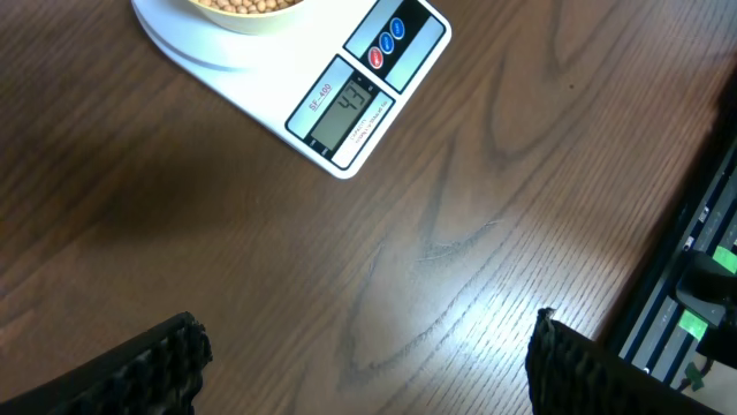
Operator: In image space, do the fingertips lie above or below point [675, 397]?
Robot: above
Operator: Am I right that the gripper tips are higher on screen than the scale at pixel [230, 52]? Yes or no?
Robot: no
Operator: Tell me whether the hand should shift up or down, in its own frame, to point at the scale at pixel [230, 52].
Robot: up
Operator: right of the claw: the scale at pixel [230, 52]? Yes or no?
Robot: no
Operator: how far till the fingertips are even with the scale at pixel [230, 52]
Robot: approximately 20.0 cm
